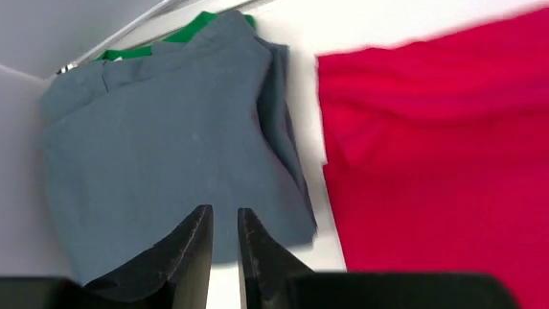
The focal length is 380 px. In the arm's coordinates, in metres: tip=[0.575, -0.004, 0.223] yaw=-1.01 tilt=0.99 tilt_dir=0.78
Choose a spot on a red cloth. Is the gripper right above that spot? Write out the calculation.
Red cloth: pixel (437, 124)
Spot straight below the gripper: (287, 206)
Error right in the image ~ 0.111 m
Error up in the image ~ 0.065 m
Image right, in the arm's axes = (cos(yaw), sin(yaw)) = (cos(-1.01), sin(-1.01)) = (0.532, -0.847)
Image up, in the arm's axes = (-sin(yaw), cos(yaw)) = (0.847, 0.532)
Move = error right * image right + error up * image up = 0.111 * (0.532, -0.847) + 0.065 * (0.847, 0.532) = (0.114, -0.059) m
New position = tip + move = (0.575, -0.004) + (0.114, -0.059) = (0.689, -0.063) m
Length of the move = sqrt(0.114**2 + (-0.059)**2) = 0.128 m
Lined up (within 0.02 m)? 0.128 >= 0.02, so no
